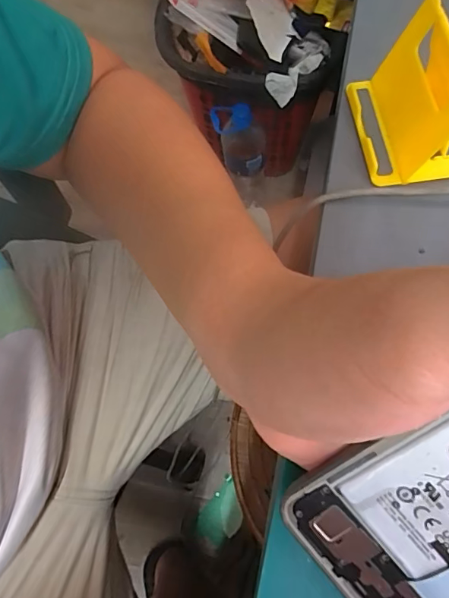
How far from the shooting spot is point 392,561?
0.141m

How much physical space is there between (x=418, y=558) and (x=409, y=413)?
2.87 inches

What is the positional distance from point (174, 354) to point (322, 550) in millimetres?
288

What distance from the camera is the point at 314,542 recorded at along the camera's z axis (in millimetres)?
155

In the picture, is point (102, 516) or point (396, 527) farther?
point (102, 516)

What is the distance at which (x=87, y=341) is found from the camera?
42.8 centimetres

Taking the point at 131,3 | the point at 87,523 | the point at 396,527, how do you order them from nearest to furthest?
1. the point at 396,527
2. the point at 87,523
3. the point at 131,3

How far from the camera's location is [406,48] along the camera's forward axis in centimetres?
20.8

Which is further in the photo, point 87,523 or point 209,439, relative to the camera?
point 209,439

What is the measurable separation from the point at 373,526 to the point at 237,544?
2.616 ft

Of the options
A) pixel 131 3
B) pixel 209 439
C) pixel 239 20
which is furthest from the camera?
pixel 131 3

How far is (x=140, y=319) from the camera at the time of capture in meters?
0.428

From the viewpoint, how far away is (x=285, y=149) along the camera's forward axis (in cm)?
92.2

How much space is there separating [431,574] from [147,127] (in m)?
0.243

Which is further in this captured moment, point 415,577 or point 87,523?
point 87,523

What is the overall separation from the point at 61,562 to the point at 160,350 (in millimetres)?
189

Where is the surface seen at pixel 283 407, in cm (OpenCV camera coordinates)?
(1.6, 2.7, 11.5)

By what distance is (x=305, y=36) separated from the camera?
71.7 cm

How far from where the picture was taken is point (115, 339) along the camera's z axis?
1.403ft

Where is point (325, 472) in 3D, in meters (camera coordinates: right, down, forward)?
(0.034, 0.056, 0.145)

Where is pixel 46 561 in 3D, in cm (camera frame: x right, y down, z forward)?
(-14.2, 21.4, 40.2)

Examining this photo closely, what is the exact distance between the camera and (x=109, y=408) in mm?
425

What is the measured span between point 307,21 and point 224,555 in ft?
3.141
